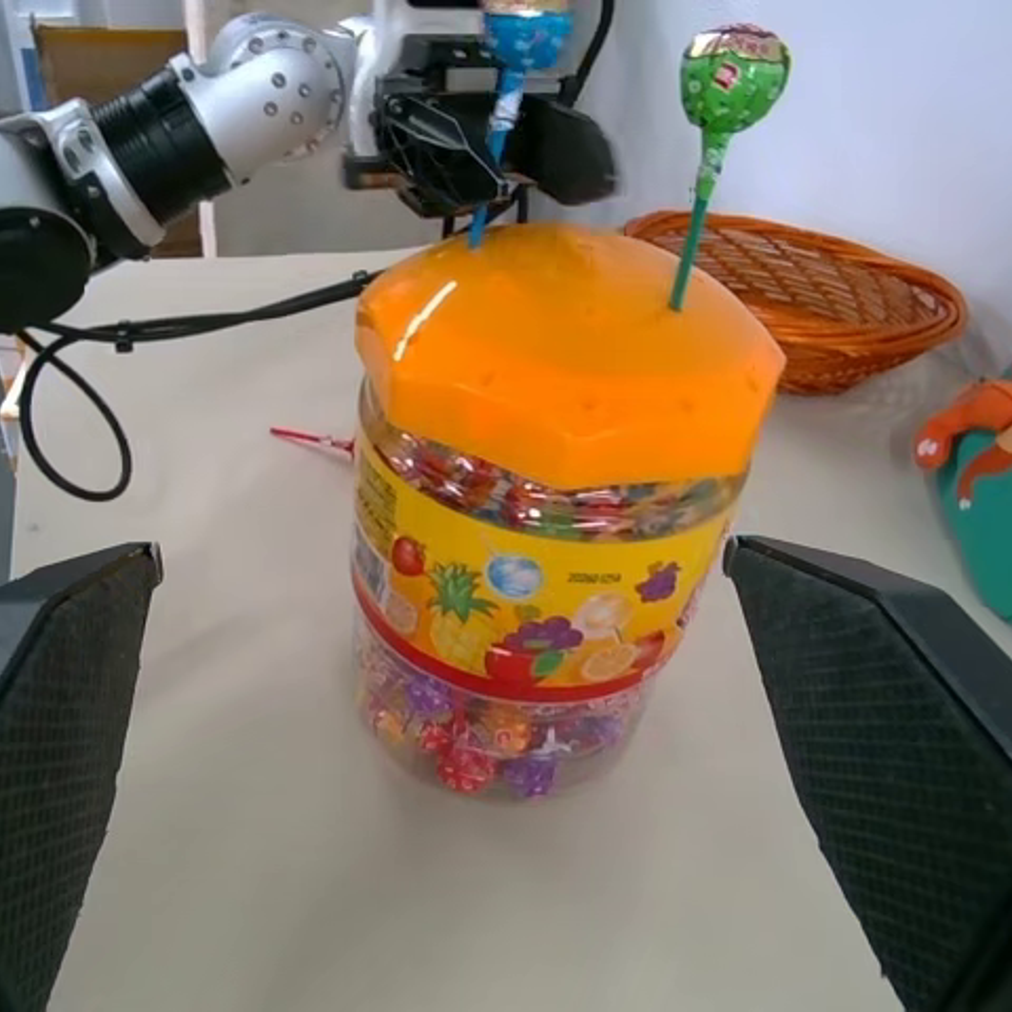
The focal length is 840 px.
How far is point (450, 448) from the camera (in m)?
0.253
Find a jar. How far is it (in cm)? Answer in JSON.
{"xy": [559, 426], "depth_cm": 23.4}
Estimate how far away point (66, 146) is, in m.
0.338
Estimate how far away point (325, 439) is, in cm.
54.1
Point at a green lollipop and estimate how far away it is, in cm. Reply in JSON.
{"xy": [738, 64], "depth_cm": 21.1}
